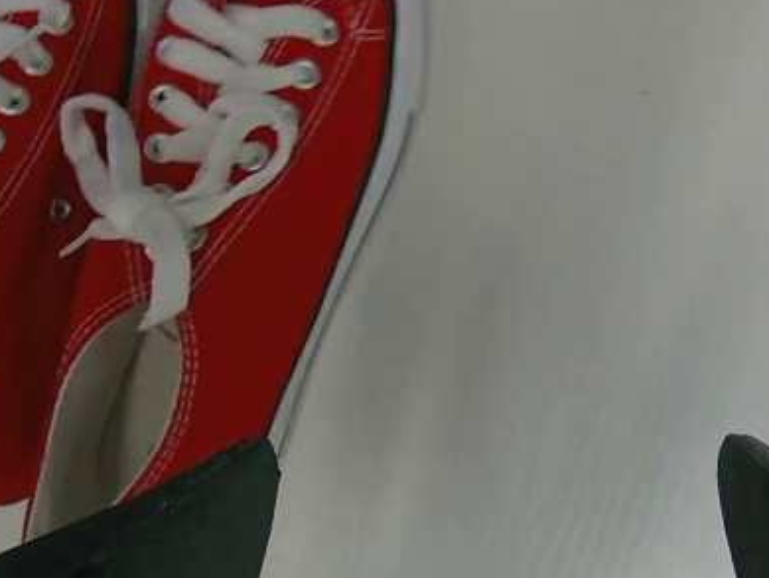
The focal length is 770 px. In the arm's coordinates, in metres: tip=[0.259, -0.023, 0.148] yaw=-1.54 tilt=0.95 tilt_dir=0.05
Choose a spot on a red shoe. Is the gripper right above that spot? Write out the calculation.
Red shoe: at (275, 101)
Going straight down, the gripper lands at: (510, 440)
Offset right in the image ≈ -0.070 m
Offset up in the image ≈ 0.104 m
Image right, in the arm's axes = (cos(yaw), sin(yaw)) = (cos(-1.54), sin(-1.54)) = (0.031, -1.000)
Image up, in the arm's axes = (-sin(yaw), cos(yaw)) = (1.000, 0.031)
Move = offset right × image right + offset up × image up = -0.070 × (0.031, -1.000) + 0.104 × (1.000, 0.031) = (0.102, 0.073) m
Goal = tip + move = (0.259, -0.023) + (0.102, 0.073) = (0.361, 0.050) m
Length of the move = √(0.102² + 0.073²) = 0.125 m
Lined up (within 0.02 m)? 0.125 ≥ 0.02, so no
